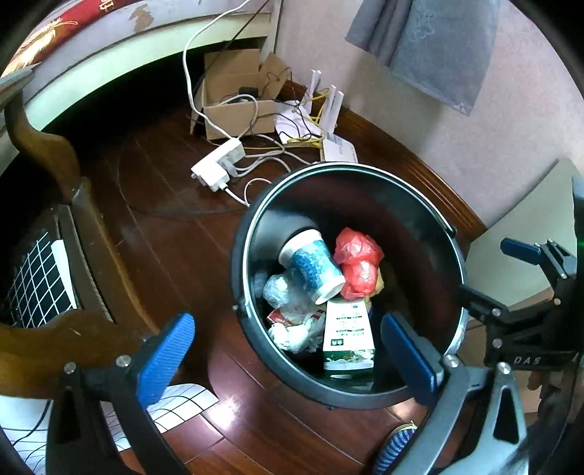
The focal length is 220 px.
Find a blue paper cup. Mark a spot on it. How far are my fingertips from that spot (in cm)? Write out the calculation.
Where the fingertips would meet: at (285, 307), depth ≈ 13.1 cm
Blue paper cup: at (305, 253), depth ≈ 29.1 cm
Forward = object depth − fingertip depth = 29.1 − 13.1 = 16.0 cm
Right of the fingertips ≈ 2.5 cm
Down from the fingertips ≈ -3.0 cm
Total distance = √(forward² + right² + down²) = √(16.0² + 2.5² + (-3.0)²) = 16.5 cm
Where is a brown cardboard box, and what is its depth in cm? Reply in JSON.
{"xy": [236, 69], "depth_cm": 56.2}
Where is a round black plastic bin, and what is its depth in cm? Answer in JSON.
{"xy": [325, 197], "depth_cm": 26.2}
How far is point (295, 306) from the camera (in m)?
0.330
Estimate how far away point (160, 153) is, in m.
0.525
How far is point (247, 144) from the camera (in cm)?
55.1
